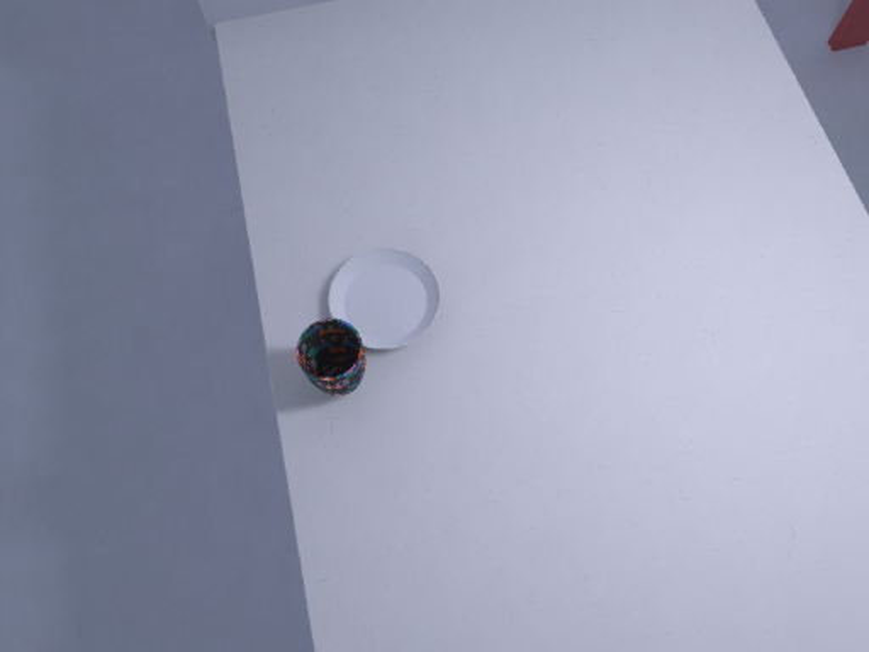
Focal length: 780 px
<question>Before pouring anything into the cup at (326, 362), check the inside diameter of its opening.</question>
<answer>8 cm.</answer>
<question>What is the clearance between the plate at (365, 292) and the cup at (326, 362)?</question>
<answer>1 cm.</answer>
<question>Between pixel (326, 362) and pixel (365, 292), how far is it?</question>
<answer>11 cm.</answer>
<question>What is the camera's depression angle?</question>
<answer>67 deg.</answer>
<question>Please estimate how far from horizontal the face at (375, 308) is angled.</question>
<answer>0 deg.</answer>
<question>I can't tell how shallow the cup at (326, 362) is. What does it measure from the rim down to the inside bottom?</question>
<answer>10 cm.</answer>
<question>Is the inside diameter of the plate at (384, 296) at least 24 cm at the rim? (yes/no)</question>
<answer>No.</answer>
